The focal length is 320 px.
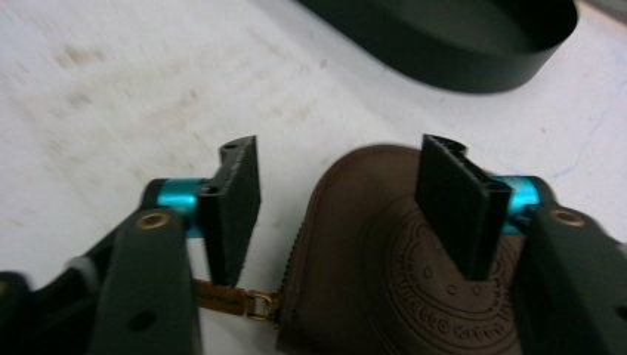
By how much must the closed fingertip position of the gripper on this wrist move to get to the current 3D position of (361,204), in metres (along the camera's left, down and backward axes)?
(-0.008, 0.003, 0.000)

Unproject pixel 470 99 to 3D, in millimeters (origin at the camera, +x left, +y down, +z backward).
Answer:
(-93, -45, -188)

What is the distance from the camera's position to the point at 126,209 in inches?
4.94

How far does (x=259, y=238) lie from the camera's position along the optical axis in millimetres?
127

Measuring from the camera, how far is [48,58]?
0.158 m

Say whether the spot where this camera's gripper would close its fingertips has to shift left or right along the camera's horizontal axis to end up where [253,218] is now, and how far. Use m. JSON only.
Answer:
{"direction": "left", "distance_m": 0.027}

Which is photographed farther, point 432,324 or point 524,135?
point 524,135

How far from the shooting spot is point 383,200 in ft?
0.375

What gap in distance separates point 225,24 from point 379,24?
0.295ft

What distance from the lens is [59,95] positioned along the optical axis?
14.8cm

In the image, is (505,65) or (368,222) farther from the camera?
(505,65)

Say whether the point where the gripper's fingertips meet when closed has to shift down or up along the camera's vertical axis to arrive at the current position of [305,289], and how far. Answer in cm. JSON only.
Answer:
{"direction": "down", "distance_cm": 2.7}

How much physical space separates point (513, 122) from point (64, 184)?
0.736ft

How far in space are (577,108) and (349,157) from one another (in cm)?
17.2

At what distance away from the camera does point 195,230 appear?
0.079 metres

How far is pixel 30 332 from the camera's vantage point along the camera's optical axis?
0.053 metres

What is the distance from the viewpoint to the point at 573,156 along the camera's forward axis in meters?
0.176

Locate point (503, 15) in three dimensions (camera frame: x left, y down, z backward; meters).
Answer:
(-0.144, -0.122, -0.240)

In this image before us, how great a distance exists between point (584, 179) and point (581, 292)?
15.6 cm

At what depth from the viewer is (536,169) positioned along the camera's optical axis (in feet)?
0.549

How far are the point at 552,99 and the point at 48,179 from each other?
0.269 m

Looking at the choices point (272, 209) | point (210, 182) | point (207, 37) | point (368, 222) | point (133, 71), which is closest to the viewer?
point (210, 182)

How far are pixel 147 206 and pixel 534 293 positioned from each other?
0.087 metres

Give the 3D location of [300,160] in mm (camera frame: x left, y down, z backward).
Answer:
(6, -8, -149)

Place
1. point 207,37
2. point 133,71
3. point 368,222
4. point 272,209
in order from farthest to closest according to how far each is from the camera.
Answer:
1. point 207,37
2. point 133,71
3. point 272,209
4. point 368,222

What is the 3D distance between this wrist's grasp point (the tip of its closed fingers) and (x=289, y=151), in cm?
4.7

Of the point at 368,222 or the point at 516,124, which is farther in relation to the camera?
the point at 516,124
